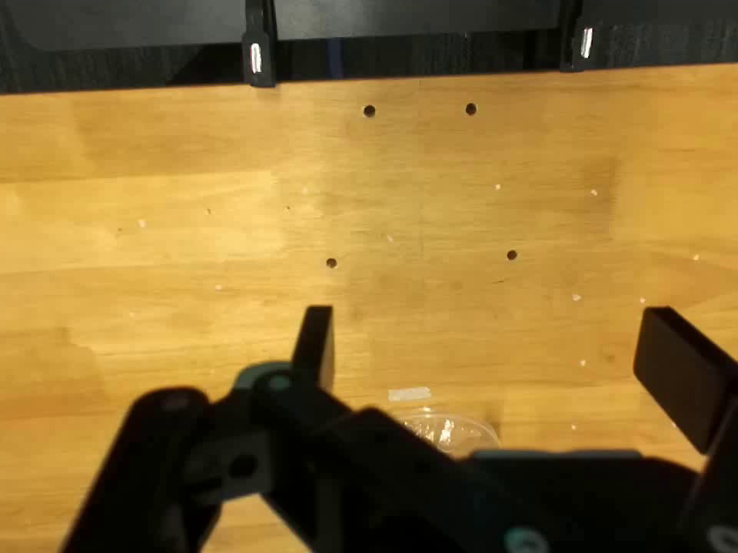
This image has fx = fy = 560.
Query: What distance separates the white tape strip at pixel (410, 393) from the camera? Report lengths in inches.
Result: It's 21.8 inches away.
Query: hey which is further back, the surface at (238, 336) or the surface at (324, 84)
Result: I think the surface at (238, 336).
Query: what depth is the surface at (264, 61) at
Report lengths in inches.
Result: Approximately 16.9 inches.
Query: Can you tell me which is farther away, the surface at (277, 290) or the surface at (158, 465)?
Result: It would be the surface at (277, 290).
Query: The surface at (264, 61) is how far from the white tape strip at pixel (410, 393)? Report lengths in inches.
Result: I'd say 12.9 inches.
Query: How far into the scene is the surface at (174, 277), counting from the camera? Report lengths in inches.
Result: Depth: 20.1 inches.
